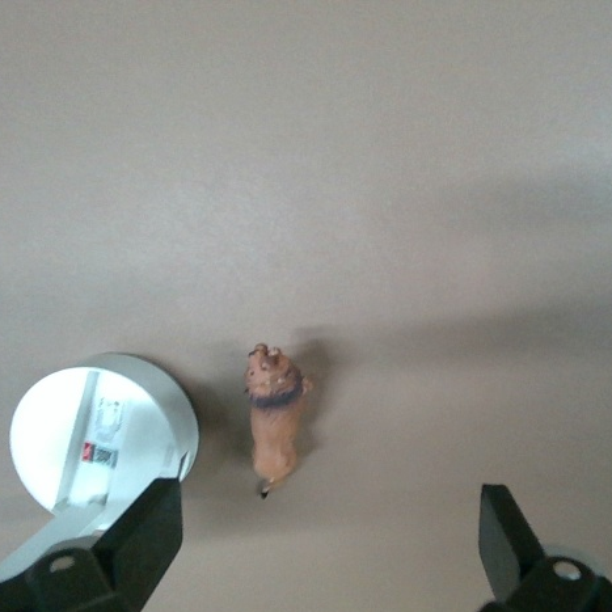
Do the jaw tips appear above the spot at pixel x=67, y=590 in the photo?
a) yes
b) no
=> a
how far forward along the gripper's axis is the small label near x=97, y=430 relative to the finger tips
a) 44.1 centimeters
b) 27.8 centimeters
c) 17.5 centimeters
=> c
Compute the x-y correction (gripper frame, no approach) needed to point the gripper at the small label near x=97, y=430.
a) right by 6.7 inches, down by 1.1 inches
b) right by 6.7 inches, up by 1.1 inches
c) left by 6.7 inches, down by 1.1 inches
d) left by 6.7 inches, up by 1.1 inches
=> c
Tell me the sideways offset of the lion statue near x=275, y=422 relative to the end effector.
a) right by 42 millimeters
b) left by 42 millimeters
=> b
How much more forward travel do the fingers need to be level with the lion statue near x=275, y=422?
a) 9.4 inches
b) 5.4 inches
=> b
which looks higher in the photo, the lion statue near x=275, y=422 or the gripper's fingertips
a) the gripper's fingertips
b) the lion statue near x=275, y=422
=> b
